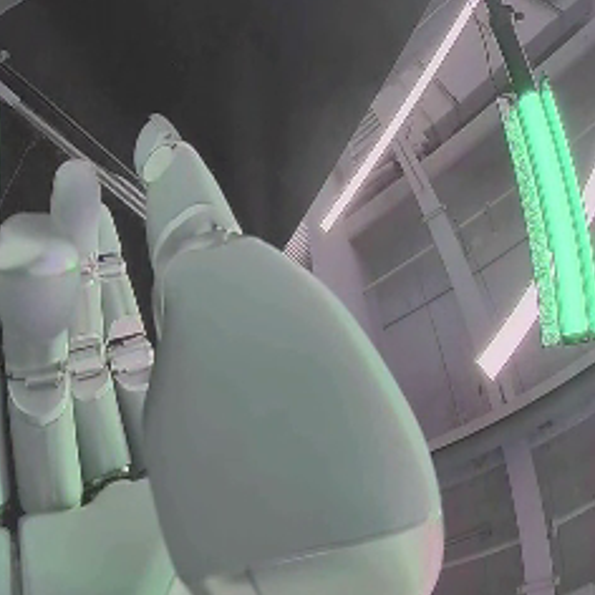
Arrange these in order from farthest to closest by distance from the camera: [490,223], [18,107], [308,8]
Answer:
[490,223], [308,8], [18,107]

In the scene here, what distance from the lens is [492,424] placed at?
158.6cm

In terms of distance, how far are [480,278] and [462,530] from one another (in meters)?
1.489

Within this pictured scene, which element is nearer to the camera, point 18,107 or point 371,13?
point 18,107

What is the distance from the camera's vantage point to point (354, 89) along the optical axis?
1.375 meters

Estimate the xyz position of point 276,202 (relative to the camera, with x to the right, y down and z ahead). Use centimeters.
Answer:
(-8.7, -32.9, 147.1)

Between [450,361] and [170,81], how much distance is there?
7.912 ft

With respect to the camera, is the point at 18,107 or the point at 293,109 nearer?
the point at 18,107

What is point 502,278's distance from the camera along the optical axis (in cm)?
258.0

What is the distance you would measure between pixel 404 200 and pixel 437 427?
5.601ft

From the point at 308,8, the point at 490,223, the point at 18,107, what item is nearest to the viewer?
the point at 18,107

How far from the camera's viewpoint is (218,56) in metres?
1.051

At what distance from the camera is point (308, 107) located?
4.336 feet

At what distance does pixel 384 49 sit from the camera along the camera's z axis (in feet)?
4.417

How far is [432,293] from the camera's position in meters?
2.783

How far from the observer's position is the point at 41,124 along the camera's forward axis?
2.386ft

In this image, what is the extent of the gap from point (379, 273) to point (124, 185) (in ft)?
8.476

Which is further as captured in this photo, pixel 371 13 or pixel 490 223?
pixel 490 223

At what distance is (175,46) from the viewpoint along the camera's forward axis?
96.3 cm

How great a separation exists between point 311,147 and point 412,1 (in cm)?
72.7

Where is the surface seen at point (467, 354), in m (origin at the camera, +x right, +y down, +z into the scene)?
(1.291, 0.341, 2.474)

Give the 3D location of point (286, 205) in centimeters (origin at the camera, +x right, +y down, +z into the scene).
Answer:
(-4.4, -32.6, 150.3)

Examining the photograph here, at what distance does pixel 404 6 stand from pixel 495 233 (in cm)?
184.3
